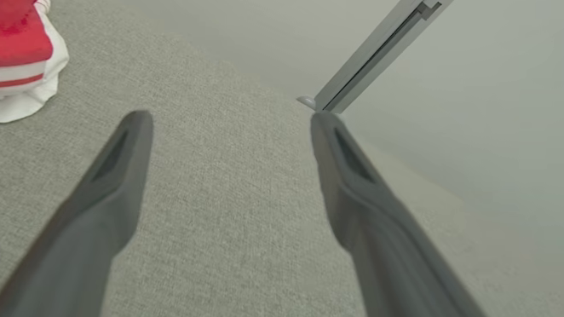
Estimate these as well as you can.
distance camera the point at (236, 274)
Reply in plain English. From the lens, the point at (236, 274) is about 24.9 centimeters away.
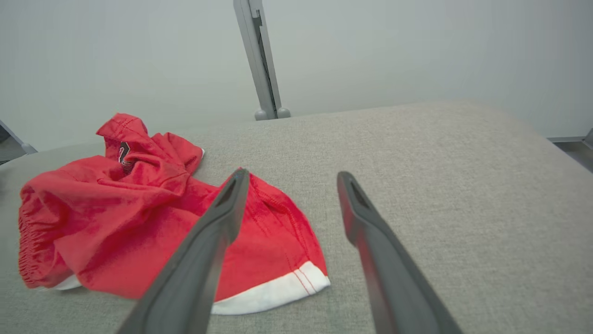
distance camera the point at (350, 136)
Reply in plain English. From the lens, the point at (350, 136) is about 32.4 centimeters away.
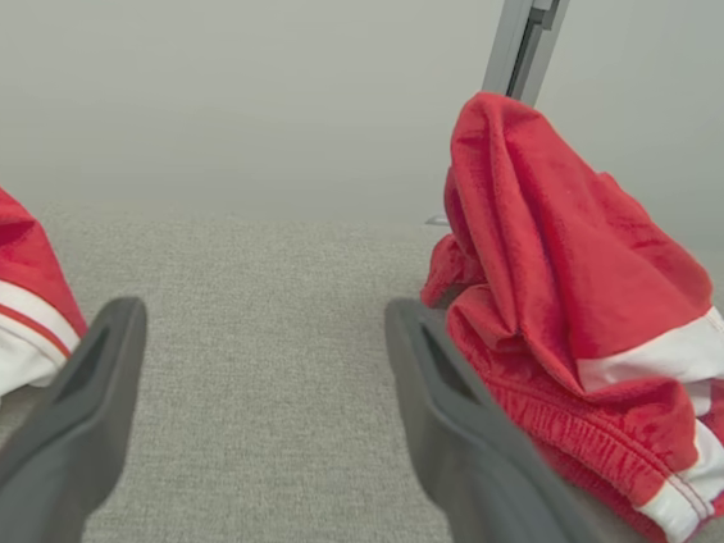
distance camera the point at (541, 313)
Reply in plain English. From the lens, the point at (541, 313) is about 25.2 centimeters away.
